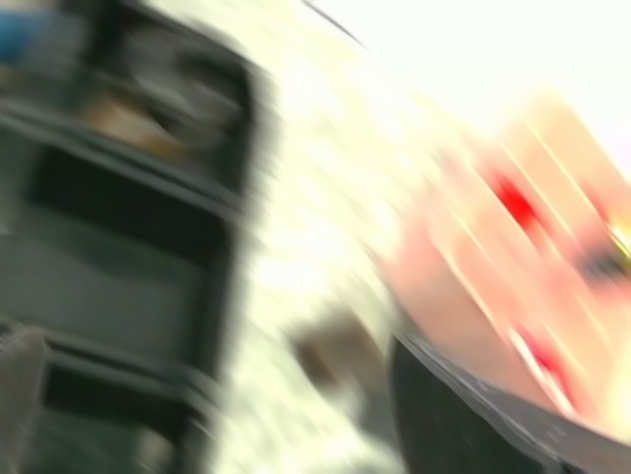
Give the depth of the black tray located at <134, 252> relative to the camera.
About 42.7 cm.
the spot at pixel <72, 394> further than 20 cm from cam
yep
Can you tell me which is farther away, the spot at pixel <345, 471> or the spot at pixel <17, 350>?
That's the spot at pixel <345, 471>.
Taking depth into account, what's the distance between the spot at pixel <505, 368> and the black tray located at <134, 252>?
It's about 32.1 cm.
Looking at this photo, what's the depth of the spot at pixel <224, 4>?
Looks like 56.8 cm.
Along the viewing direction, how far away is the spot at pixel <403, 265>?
It's roughly 53.0 cm from the lens.
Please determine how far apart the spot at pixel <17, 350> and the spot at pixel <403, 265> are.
Approximately 42.9 cm.
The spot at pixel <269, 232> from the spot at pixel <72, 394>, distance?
Estimated: 21.1 cm.
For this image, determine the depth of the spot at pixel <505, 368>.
It's roughly 52.9 cm from the lens.
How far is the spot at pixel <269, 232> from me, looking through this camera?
Somewhere near 50.8 cm.
